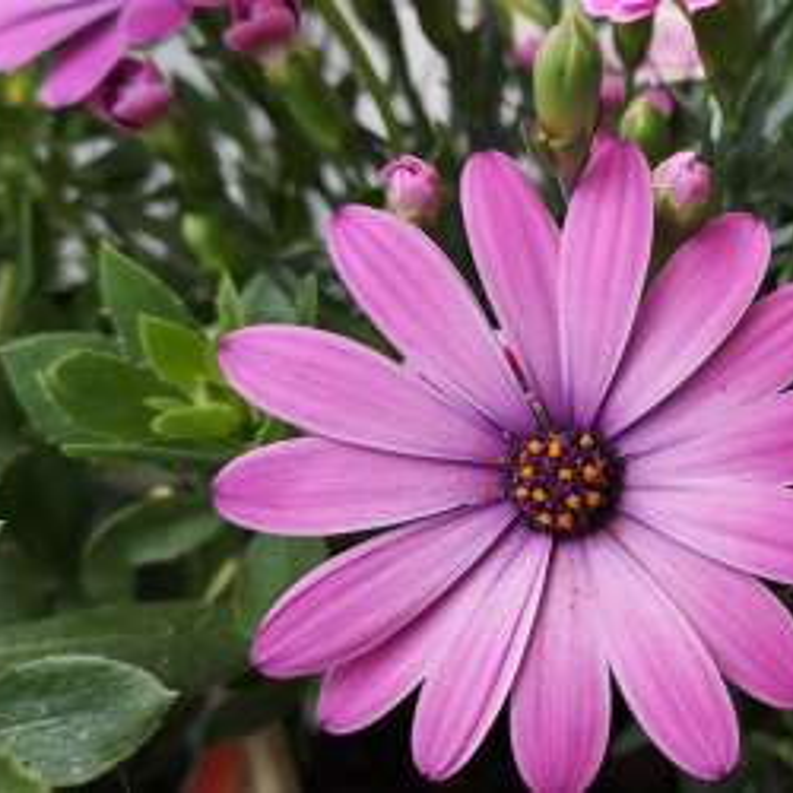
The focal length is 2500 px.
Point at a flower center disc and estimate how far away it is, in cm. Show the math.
Location: (563, 480)
Endpoints: (509, 461), (616, 499)
Size in the image = sqrt((616 - 509)^2 + (499 - 461)^2) = 114 px
True size ≈ 1.3 cm
Distance = focal length * true size / size in the image = 2500 * 1.3 / 114 = 28.5 cm
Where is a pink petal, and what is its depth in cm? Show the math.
Location: (344, 490)
Endpoints: (214, 490), (502, 483)
Size in the image = sqrt((502 - 214)^2 + (490 - 483)^2) = 288 px
True size ≈ 3.0 cm
Distance = focal length * true size / size in the image = 2500 * 3.0 / 288 = 26.0 cm
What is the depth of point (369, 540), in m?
0.262
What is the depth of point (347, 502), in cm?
26.0
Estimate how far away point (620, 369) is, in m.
0.273
